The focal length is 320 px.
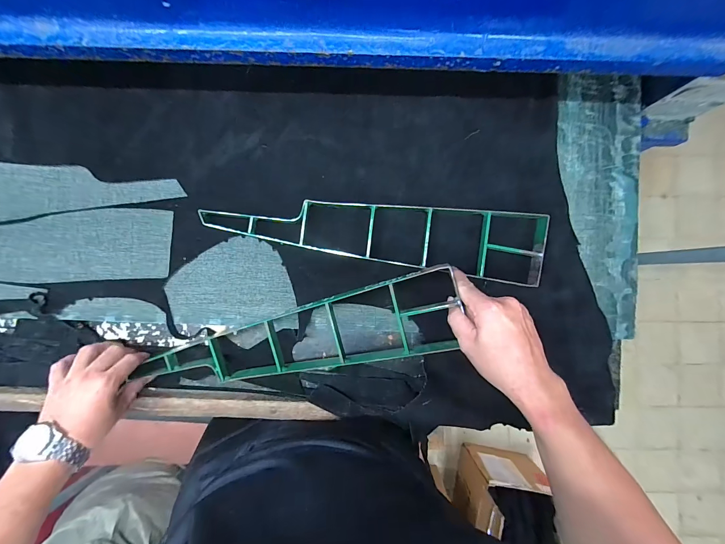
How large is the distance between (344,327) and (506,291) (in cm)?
24.3

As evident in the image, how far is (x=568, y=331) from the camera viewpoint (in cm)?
47.2

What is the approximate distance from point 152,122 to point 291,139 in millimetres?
213

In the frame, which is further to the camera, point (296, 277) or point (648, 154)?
point (648, 154)

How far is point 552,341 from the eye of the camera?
46.8 centimetres

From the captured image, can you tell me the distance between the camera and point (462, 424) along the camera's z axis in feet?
1.563

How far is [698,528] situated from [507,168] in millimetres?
2223

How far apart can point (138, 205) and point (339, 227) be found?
1.007ft

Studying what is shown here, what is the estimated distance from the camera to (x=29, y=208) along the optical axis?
486 millimetres

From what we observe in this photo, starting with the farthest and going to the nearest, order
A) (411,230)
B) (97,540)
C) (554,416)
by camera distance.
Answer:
(97,540) > (411,230) > (554,416)

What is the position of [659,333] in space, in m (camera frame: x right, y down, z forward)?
(1.367, 0.284, 1.461)

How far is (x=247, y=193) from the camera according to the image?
18.76 inches

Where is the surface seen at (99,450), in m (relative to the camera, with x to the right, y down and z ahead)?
(-1.113, 0.754, 1.343)

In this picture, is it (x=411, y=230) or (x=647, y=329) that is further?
(x=647, y=329)

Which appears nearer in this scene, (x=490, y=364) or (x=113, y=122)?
(x=490, y=364)

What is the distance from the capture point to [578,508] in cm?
31.6

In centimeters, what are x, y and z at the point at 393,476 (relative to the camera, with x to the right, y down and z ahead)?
(2.6, 17.4, 27.1)

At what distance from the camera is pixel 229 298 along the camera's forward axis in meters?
0.479

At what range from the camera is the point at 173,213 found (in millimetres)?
478

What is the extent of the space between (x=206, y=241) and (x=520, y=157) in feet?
1.586

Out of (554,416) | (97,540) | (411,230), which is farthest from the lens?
(97,540)

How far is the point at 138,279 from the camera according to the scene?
1.575ft

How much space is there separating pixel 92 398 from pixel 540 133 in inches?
27.54
